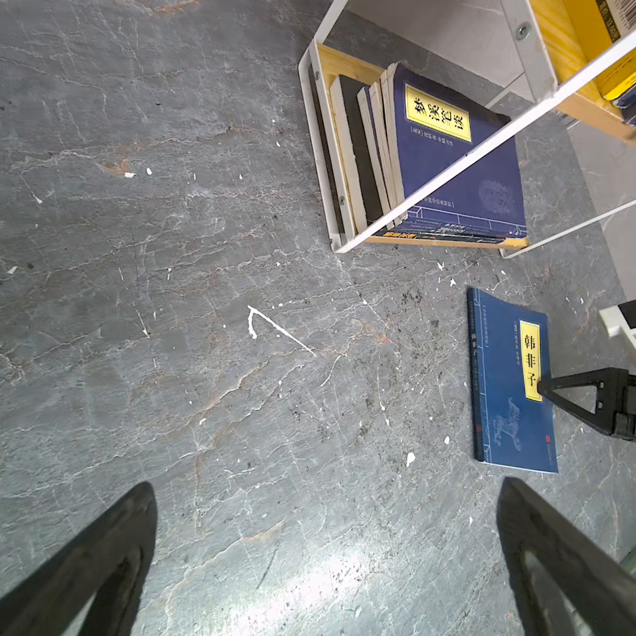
(1) Which sideways direction, left or right, would not bring the gripper nearer to the navy book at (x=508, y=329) as the camera sees it?
Solution: left
(2) Is the navy book inside a full-height crop that spans from the image's right edge to the gripper?
Solution: yes
